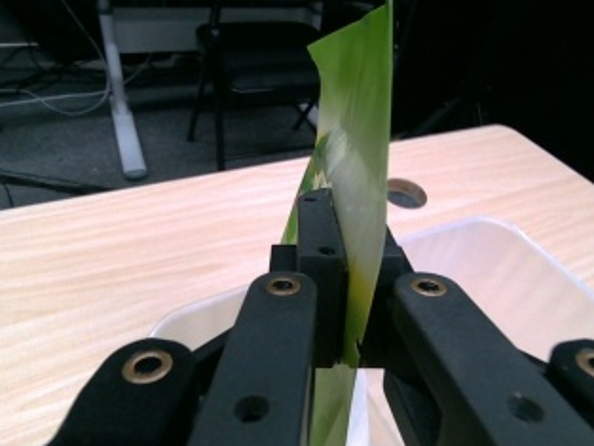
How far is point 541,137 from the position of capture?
1046mm

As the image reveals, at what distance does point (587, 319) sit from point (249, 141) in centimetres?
144.0

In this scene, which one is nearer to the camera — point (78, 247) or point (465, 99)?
point (78, 247)

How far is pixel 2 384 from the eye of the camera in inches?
9.57

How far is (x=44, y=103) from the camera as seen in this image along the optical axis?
1.616 m

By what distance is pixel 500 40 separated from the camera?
112.1 cm

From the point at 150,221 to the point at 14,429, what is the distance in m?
0.174

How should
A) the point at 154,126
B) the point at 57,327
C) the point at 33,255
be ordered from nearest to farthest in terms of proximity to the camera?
the point at 57,327 < the point at 33,255 < the point at 154,126

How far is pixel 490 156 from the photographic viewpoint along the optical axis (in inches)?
19.70

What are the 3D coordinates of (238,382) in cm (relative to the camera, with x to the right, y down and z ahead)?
(-0.8, 2.1, 5.4)

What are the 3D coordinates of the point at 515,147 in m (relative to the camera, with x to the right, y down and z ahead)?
(0.281, -0.098, 0.524)

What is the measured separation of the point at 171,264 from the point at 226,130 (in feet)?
4.463

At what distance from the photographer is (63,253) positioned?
0.317 metres

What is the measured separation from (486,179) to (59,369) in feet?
1.443

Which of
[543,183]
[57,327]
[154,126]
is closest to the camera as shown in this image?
[57,327]

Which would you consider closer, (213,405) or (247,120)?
(213,405)

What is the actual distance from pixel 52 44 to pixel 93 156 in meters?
0.667

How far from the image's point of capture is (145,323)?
28.2cm

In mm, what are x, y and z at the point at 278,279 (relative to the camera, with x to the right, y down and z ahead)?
(-4, 11, 78)

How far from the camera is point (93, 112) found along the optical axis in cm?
160.9

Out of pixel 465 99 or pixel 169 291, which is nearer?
pixel 169 291

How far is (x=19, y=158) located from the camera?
53.62 inches

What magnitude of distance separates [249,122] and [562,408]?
169.5 cm
